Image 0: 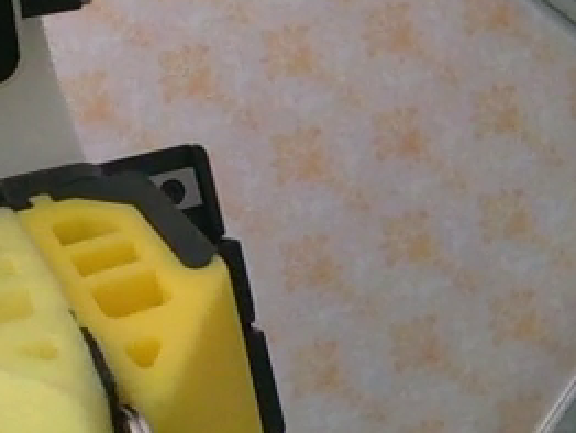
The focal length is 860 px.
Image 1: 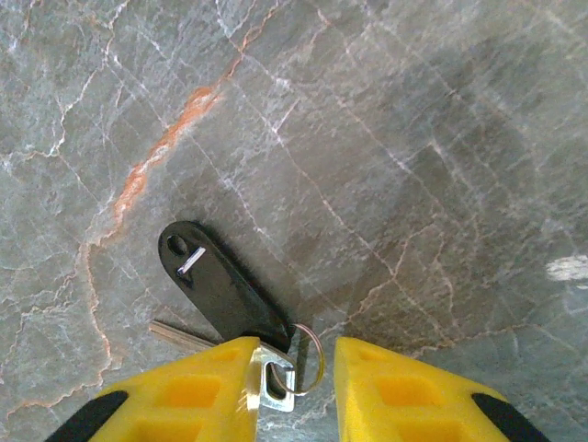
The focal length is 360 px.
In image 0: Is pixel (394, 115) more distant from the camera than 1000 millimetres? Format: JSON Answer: {"value": false}
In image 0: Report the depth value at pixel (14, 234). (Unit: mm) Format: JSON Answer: {"value_mm": 132}
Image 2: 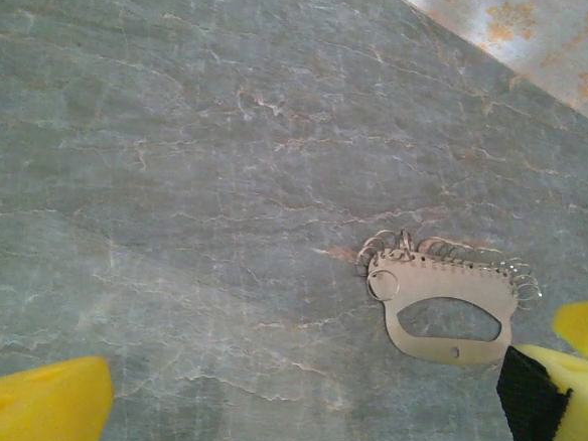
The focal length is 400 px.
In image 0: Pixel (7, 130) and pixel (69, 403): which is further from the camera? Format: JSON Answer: {"value": "pixel (7, 130)"}
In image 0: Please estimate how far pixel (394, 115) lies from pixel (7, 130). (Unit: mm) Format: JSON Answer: {"value_mm": 650}
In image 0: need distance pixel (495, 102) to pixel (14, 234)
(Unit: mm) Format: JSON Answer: {"value_mm": 726}
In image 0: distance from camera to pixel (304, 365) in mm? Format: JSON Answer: {"value_mm": 784}
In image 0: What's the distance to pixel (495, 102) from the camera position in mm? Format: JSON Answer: {"value_mm": 811}
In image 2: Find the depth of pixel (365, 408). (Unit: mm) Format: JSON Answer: {"value_mm": 259}
